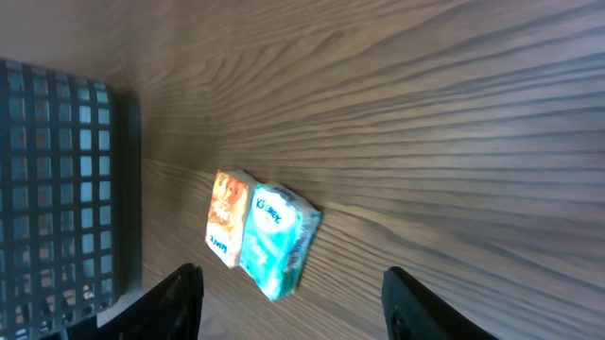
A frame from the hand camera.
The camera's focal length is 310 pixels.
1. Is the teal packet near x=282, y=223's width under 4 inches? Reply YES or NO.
YES.
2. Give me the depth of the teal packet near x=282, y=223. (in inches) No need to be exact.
8 inches.
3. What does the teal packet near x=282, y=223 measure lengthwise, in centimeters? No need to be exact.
8 centimeters.
